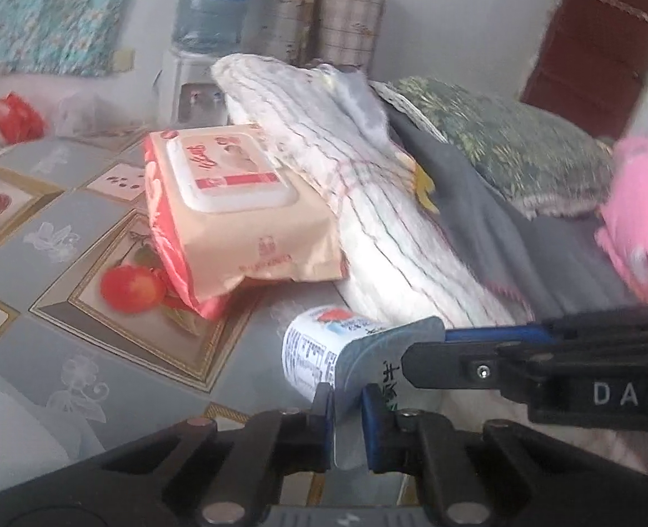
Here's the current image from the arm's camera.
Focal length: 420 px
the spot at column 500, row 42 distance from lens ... 205.3 cm
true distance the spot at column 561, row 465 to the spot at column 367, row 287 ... 17.9 cm
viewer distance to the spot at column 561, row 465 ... 7.0 cm
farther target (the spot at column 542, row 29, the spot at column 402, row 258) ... the spot at column 542, row 29
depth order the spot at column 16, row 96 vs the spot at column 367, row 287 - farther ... the spot at column 16, row 96
